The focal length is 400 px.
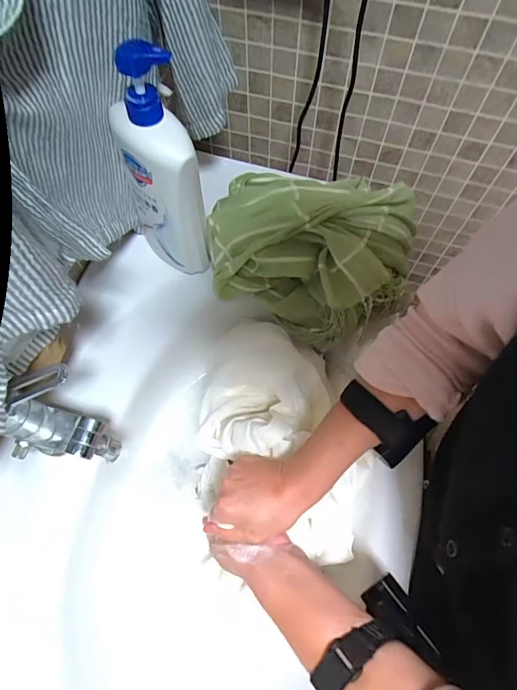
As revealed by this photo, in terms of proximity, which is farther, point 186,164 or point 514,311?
point 186,164

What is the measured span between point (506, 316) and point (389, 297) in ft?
0.782

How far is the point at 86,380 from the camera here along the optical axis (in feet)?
1.747

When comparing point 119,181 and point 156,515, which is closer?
point 119,181

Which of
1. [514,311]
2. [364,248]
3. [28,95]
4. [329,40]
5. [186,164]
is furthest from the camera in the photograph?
[329,40]

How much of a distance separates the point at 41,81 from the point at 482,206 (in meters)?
0.741

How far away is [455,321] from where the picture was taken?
1.073ft

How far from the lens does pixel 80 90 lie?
397mm

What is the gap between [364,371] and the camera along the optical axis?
14.94 inches

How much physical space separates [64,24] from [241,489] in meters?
0.454

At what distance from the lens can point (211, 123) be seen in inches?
20.72

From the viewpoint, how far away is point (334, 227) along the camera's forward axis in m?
0.497

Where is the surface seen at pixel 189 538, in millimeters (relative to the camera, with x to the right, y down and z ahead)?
(-105, 295, 616)

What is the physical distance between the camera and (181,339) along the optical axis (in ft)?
1.914

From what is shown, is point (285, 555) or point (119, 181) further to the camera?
point (119, 181)

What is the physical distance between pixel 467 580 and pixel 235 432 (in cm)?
26.7

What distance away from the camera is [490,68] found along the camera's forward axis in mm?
561

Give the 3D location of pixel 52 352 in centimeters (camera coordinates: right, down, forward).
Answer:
(-22.2, 0.8, 43.4)

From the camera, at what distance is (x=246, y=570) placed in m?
0.386

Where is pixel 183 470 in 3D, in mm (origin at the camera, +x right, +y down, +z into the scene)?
(-113, 189, 604)

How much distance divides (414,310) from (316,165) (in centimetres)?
52.9

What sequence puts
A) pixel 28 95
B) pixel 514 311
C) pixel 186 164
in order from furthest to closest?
pixel 186 164 → pixel 28 95 → pixel 514 311

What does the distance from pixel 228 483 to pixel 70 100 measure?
40.6 cm
